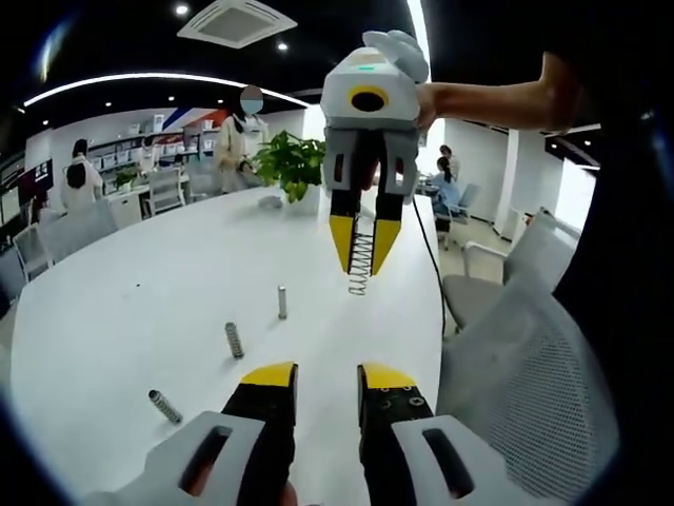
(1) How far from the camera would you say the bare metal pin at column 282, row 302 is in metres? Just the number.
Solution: 0.33
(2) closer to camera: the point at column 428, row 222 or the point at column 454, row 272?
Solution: point at column 428, row 222
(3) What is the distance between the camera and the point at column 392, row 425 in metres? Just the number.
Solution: 0.06
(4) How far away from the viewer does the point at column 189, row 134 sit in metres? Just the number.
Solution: 2.83
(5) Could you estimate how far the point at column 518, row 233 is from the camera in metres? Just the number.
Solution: 2.56
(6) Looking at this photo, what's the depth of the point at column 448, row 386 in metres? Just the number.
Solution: 0.24
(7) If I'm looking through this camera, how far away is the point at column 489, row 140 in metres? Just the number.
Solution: 3.63
